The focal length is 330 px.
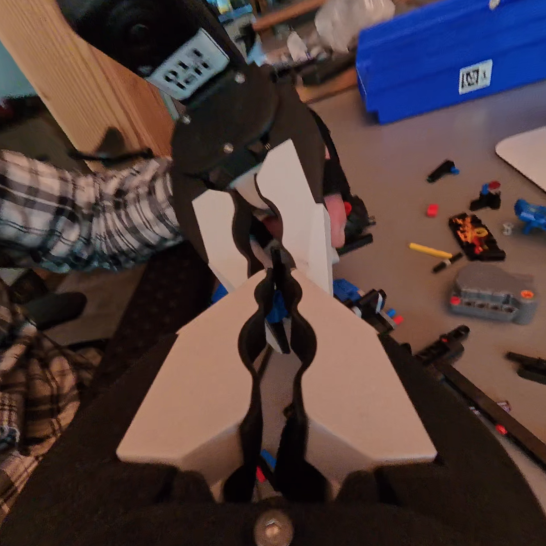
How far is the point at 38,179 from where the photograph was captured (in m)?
0.371

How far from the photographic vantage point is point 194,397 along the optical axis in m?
0.073

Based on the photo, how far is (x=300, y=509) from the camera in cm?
4.8

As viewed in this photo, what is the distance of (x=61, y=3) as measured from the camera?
0.138m

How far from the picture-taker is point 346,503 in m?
0.050

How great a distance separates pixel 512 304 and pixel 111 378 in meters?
0.312

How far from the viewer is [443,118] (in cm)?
50.6

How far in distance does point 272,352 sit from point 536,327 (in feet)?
0.619

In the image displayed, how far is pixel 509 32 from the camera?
455 millimetres

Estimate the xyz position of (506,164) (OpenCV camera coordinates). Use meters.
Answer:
(0.257, -0.115, 0.369)

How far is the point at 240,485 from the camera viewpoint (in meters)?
0.196

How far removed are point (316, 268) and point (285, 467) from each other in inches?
4.86

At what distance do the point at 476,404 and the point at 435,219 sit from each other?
8.10 inches

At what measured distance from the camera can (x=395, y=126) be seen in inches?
21.00

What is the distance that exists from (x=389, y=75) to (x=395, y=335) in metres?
0.421

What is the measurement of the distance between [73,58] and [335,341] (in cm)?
80.3

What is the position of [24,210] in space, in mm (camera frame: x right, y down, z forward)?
(-262, -62, 363)

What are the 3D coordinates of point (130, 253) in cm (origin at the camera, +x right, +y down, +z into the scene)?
(-17.2, -2.0, 41.0)
